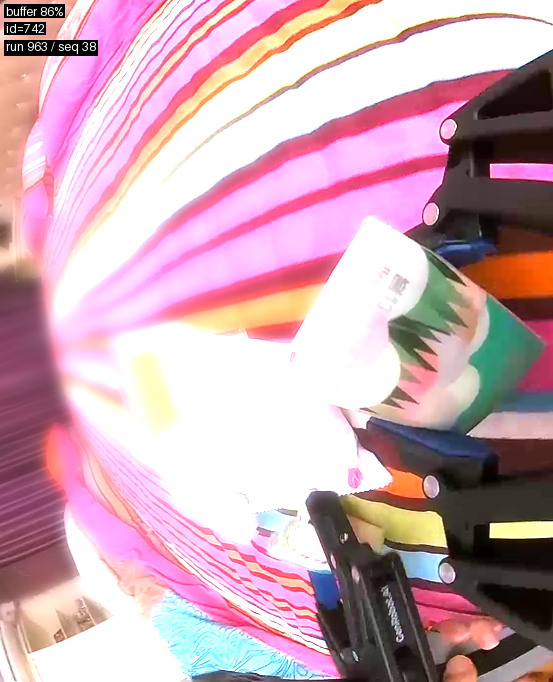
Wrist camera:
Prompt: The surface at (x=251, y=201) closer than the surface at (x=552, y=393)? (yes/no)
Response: no

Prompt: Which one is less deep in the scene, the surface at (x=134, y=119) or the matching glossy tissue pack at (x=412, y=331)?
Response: matching glossy tissue pack at (x=412, y=331)

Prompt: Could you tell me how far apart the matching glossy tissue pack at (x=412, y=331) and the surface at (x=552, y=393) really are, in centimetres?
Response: 8.0

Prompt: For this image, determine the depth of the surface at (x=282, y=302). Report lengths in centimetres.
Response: 16.3

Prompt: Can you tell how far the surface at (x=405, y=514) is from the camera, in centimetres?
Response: 13.8

